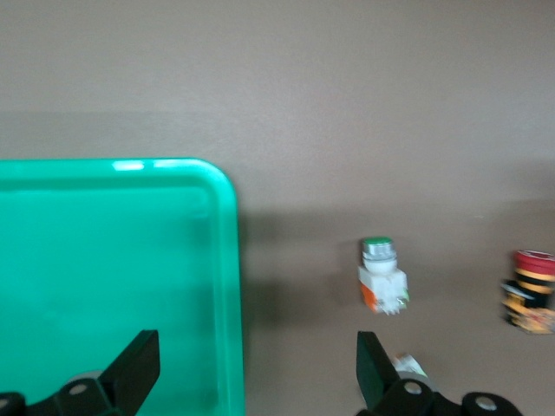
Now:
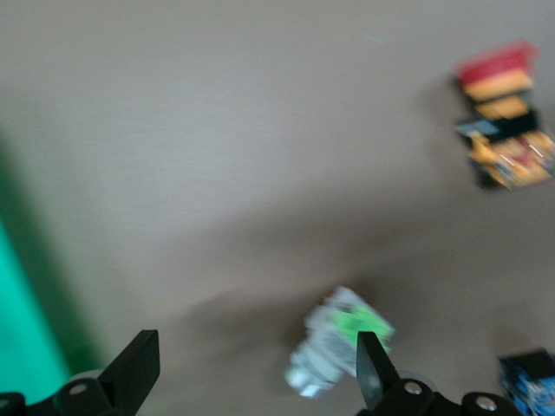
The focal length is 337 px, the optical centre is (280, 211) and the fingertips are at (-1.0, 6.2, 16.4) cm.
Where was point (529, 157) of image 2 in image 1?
[542, 318]
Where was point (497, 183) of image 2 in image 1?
[518, 325]
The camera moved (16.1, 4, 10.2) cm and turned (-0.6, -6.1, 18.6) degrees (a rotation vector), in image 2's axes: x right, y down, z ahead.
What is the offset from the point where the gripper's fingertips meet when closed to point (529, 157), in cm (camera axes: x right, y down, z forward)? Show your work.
Match in image 1: (542, 318)
Lens distortion: small
Corrected for the turn = (542, 318) rotated by (0.6, 6.1, -18.6) degrees = (627, 221)
Parallax in x = 627 − 529 = 98 px
Pixels from centre = 627 − 280 = 347 px
Depth = (focal length × move right − pixels from centre × move ahead) / parallax = (337 × 16.1 − 347 × 10.2) / 98 = (5425.7 − 3539.4) / 98 = 1886.3 / 98 = 19.2 cm
Right of the camera ≈ 14.3 cm
Down from the camera ≈ -3.2 cm
From the fingertips = (right, down, depth) − fingertips = (14.3, -3.2, 19.2) − (-1.0, 6.2, 16.4) = (15.3, -9.4, 2.8) cm
Between the fingers? no
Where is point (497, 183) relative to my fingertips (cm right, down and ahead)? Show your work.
Match in image 1: (518, 325)
Lens distortion: small
Corrected for the turn = (518, 325) rotated by (0.6, 6.1, -18.6) degrees = (602, 236)
Parallax in x = 602 − 497 = 105 px
Pixels from centre = 602 − 280 = 322 px
Depth = (focal length × move right − pixels from centre × move ahead) / parallax = (337 × 16.1 − 322 × 10.2) / 105 = (5425.7 − 3284.4) / 105 = 2141.3 / 105 = 20.4 cm
Right of the camera ≈ 13.3 cm
Down from the camera ≈ -1.8 cm
From the fingertips = (right, down, depth) − fingertips = (13.3, -1.8, 20.4) − (-1.0, 6.2, 16.4) = (14.3, -8.0, 4.0) cm
Between the fingers? no
